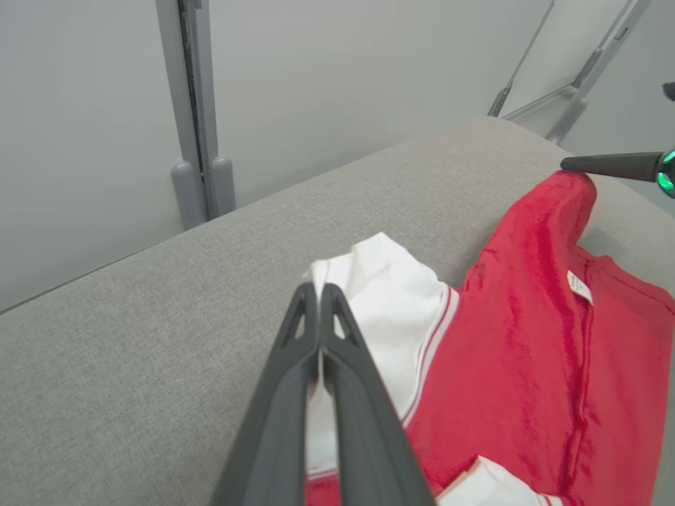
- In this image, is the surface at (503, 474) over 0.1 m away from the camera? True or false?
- True
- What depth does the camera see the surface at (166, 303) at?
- Around 0.280 m
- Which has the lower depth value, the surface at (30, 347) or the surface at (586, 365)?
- The surface at (30, 347)
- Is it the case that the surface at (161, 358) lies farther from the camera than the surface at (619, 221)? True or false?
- False
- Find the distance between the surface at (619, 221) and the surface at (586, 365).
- Around 0.257 m
